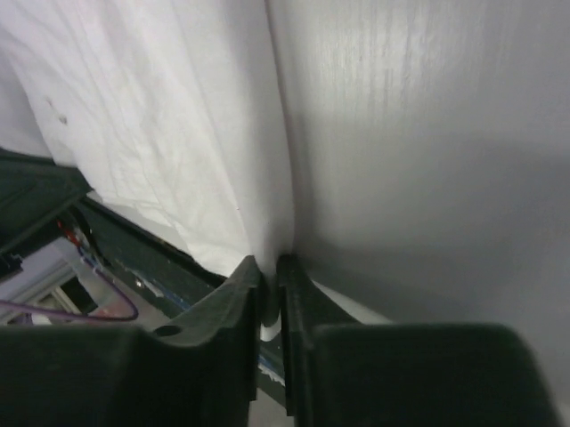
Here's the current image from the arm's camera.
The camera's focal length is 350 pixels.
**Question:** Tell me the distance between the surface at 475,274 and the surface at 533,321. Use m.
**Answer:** About 0.018 metres

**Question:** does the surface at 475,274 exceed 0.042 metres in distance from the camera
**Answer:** Yes

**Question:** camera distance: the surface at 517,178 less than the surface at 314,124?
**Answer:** Yes

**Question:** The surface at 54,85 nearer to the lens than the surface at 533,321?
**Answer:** No

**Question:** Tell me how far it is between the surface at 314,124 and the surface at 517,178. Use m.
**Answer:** About 0.050 metres

